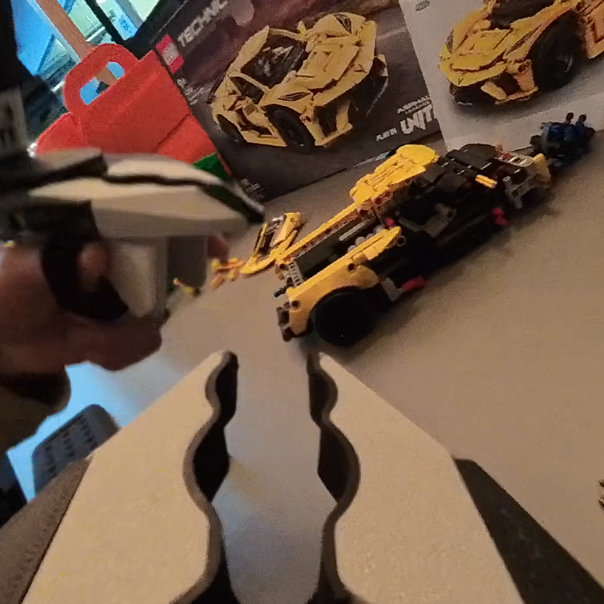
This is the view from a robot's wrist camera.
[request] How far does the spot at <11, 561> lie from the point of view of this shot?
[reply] About 6.6 centimeters
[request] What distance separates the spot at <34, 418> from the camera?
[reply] About 32.3 centimeters
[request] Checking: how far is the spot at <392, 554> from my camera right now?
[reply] About 7.0 centimeters
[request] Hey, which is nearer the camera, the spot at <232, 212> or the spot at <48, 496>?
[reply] The spot at <48, 496>
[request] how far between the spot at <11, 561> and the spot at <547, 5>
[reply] About 47.1 centimeters
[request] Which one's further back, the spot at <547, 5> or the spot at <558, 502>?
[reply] The spot at <547, 5>
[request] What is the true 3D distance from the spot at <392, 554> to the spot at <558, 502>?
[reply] About 17.1 centimeters
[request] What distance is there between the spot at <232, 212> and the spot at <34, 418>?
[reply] About 21.7 centimeters
